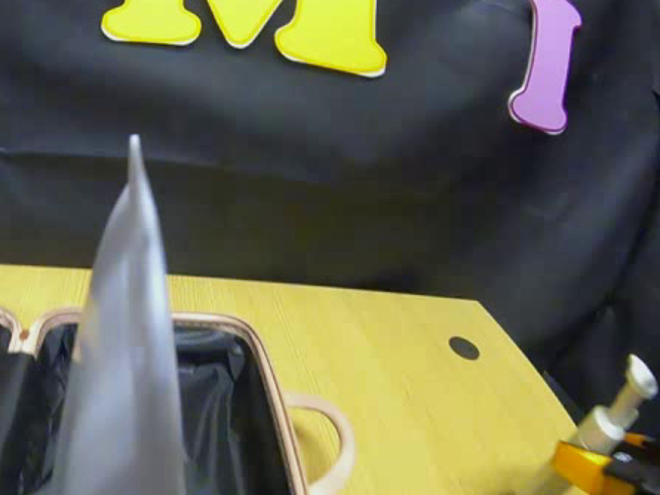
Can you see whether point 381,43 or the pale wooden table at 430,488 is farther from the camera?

Point 381,43

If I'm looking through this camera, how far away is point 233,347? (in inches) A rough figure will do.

18 inches

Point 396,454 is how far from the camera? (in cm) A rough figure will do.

45 centimeters

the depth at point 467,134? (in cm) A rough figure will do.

66 centimeters

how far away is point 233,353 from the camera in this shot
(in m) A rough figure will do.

0.44 meters

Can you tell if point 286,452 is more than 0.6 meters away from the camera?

No

